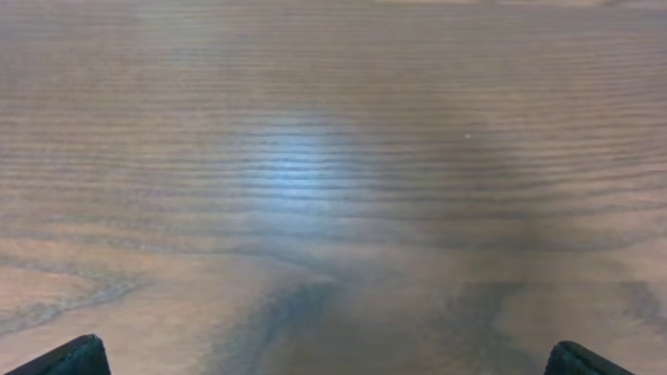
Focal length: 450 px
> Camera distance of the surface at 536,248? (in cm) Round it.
20
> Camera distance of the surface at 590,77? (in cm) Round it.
26
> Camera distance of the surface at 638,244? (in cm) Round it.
20
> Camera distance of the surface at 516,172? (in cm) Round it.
22
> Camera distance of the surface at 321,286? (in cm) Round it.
19
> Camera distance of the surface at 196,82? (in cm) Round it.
24
